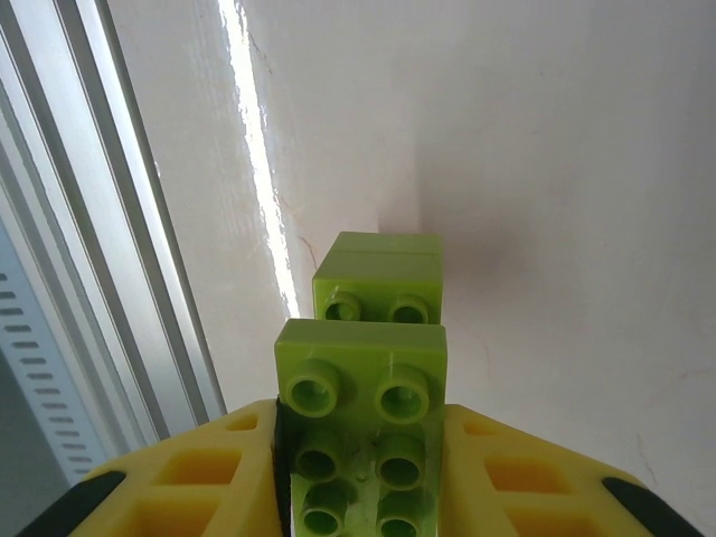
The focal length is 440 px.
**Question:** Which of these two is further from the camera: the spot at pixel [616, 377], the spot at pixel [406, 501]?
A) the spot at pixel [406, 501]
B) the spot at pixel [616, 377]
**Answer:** B) the spot at pixel [616, 377]

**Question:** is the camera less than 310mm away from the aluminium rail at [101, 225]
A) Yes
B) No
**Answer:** A) Yes

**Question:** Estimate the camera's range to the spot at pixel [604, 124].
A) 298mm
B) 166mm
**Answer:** B) 166mm

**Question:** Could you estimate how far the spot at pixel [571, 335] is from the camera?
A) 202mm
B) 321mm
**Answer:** A) 202mm

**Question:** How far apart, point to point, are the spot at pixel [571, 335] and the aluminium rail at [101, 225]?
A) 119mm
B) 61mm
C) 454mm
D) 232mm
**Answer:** D) 232mm

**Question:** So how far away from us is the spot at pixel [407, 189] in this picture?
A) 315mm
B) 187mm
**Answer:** B) 187mm

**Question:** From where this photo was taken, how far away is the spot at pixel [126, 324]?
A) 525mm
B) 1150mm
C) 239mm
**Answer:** C) 239mm

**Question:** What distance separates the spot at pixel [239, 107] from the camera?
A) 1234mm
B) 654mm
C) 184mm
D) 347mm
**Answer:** C) 184mm

